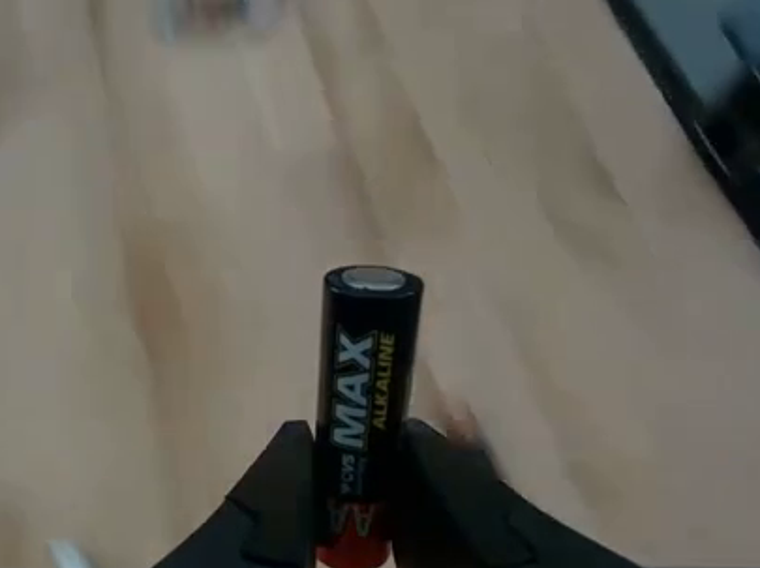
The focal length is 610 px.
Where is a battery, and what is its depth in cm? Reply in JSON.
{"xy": [368, 293], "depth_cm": 8.1}
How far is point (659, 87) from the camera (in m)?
0.37
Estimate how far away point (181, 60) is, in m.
0.38
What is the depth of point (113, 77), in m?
0.38
